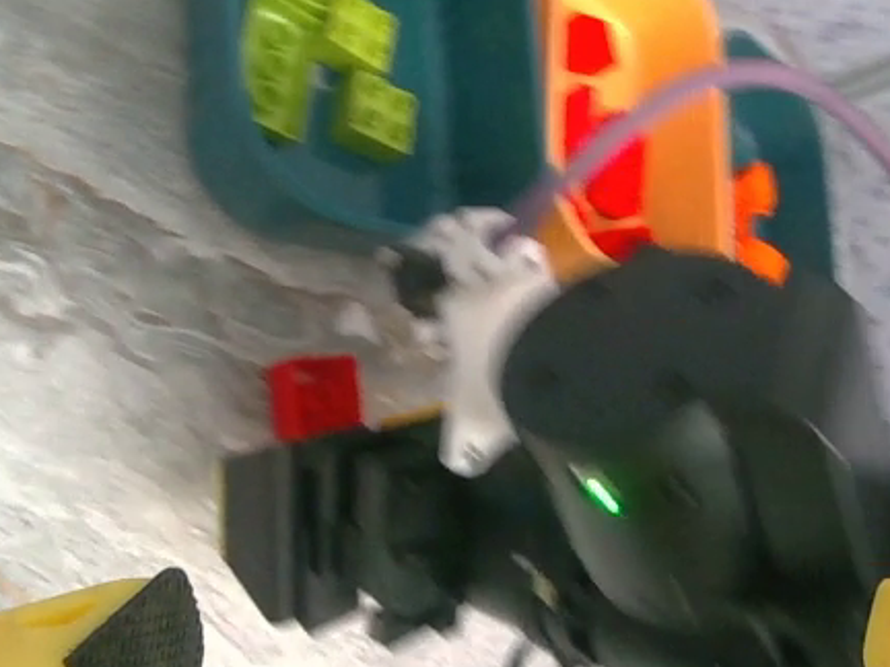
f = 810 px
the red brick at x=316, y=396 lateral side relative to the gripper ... left
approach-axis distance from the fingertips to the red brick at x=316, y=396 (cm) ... 21.0
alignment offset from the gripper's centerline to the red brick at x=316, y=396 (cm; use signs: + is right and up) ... -8.4, -9.6
